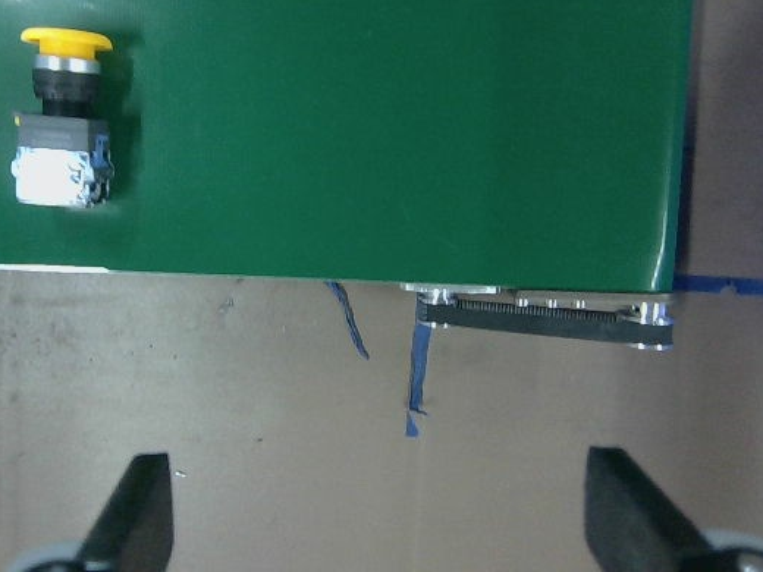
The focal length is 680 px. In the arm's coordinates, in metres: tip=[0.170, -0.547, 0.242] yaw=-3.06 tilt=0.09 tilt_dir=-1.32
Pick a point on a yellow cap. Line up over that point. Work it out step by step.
Yellow cap: at (59, 43)
Spot straight below the gripper: (352, 308)
Offset right in the image ≈ -0.133 m
Offset up in the image ≈ 0.140 m
Image right, in the arm's axes = (cos(yaw), sin(yaw)) = (cos(-3.06), sin(-3.06)) = (-0.997, -0.082)
Image up, in the arm's axes = (-sin(yaw), cos(yaw)) = (0.082, -0.997)
Move = offset right × image right + offset up × image up = -0.133 × (-0.997, -0.082) + 0.140 × (0.082, -0.997) = (0.144, -0.129) m
New position = tip + move = (0.170, -0.547) + (0.144, -0.129) = (0.314, -0.676) m
Distance to move = √(0.144² + (-0.129)²) = 0.193 m
Lined up before the move (within 0.02 m)? 0.193 ≥ 0.02, so no
